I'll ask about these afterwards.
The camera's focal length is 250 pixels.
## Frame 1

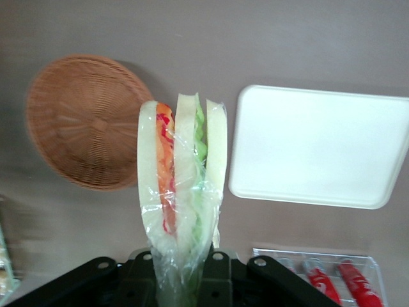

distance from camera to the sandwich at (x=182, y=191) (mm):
125
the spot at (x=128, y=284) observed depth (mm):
91
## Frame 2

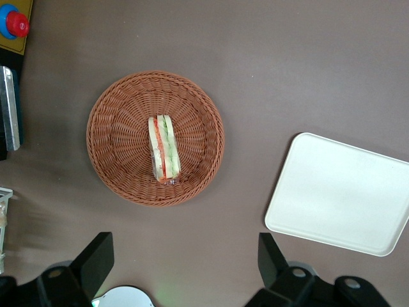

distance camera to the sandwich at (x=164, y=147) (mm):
499
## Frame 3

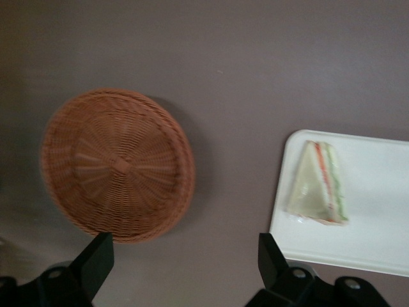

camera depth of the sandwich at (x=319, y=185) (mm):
471
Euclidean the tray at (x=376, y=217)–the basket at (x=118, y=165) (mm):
514
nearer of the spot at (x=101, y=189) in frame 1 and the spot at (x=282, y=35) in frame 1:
spot at (x=282, y=35) in frame 1
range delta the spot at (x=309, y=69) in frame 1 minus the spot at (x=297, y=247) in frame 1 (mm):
-150
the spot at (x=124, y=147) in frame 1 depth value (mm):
577
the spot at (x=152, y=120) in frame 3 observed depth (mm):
464
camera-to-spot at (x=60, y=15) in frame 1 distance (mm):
503
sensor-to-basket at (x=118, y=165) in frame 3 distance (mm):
494
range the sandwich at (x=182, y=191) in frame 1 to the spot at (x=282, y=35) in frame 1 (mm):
476
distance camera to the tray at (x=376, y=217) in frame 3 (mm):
476
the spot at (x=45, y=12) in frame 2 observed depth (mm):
518
